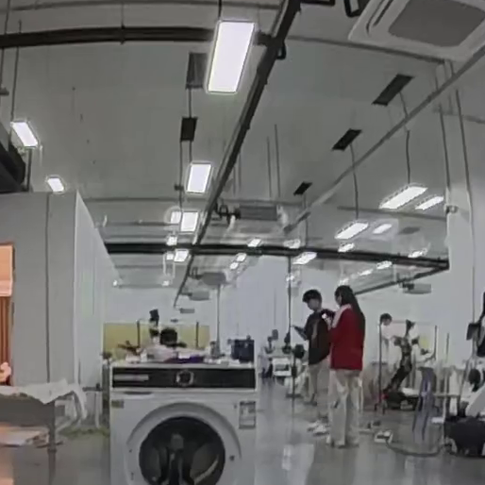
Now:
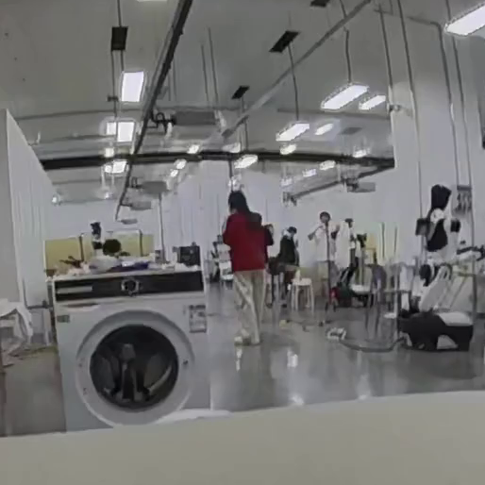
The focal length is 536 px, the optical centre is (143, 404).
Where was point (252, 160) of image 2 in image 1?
[311, 257]
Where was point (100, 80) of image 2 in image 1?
[168, 169]
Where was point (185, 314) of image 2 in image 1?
[235, 410]
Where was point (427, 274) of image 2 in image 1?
[476, 379]
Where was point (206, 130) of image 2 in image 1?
[267, 225]
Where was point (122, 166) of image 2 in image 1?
[184, 255]
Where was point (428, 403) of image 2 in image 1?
out of view
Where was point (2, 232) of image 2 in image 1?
[62, 311]
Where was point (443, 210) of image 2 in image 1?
out of view
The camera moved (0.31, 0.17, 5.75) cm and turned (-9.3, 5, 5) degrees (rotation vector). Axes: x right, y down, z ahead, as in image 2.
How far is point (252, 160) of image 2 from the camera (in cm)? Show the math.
Same point in image 1: (311, 257)
Lens distortion: too large to triangulate
Depth by eye ≈ 755.1 cm
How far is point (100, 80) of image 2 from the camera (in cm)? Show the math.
Same point in image 1: (168, 169)
Lens distortion: too large to triangulate
Depth by eye ≈ 808.3 cm
